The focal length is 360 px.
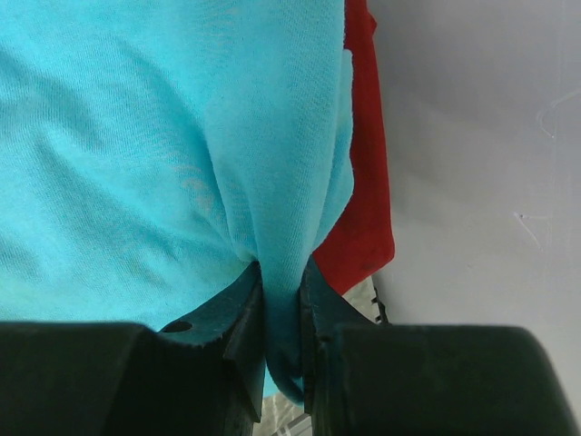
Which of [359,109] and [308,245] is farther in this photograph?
[359,109]

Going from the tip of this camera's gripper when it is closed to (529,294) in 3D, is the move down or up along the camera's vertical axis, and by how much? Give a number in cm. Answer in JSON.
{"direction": "down", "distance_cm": 3.3}

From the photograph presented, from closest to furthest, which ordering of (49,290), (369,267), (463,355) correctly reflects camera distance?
1. (463,355)
2. (49,290)
3. (369,267)

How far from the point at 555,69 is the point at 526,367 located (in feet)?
0.573

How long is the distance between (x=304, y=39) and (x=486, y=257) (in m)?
0.209

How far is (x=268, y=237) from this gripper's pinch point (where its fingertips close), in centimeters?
3.4

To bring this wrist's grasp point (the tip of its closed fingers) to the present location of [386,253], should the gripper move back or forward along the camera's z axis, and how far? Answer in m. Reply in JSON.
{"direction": "forward", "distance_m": 0.116}

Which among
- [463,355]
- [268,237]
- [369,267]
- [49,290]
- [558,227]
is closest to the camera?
[463,355]

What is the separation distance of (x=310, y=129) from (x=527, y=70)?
0.406 ft

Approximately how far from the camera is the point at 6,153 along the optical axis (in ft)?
0.396

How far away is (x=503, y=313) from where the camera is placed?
0.261 m

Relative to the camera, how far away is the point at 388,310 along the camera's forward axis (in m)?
0.423

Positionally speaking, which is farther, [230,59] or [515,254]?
[515,254]

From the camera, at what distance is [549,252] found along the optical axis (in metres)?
0.203

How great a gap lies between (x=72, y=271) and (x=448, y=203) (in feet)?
0.755

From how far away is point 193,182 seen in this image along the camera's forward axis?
0.462 ft

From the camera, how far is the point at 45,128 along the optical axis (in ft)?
0.406

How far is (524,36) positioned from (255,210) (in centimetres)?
14.7

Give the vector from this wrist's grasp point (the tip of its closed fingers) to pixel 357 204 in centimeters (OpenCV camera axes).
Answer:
(4.3, -2.6, 8.1)

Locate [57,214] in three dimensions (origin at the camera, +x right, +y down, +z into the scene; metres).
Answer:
(-0.088, -0.001, 0.129)

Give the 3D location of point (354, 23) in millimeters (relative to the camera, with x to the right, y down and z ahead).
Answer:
(28, -97, 178)

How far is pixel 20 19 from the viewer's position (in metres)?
0.125

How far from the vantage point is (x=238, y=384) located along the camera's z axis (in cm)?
7.0

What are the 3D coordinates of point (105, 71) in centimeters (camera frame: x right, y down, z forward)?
(-6.9, -5.2, 12.7)

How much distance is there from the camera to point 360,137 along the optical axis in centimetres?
20.9

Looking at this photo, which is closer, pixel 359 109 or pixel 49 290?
pixel 49 290

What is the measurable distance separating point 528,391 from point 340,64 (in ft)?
0.343
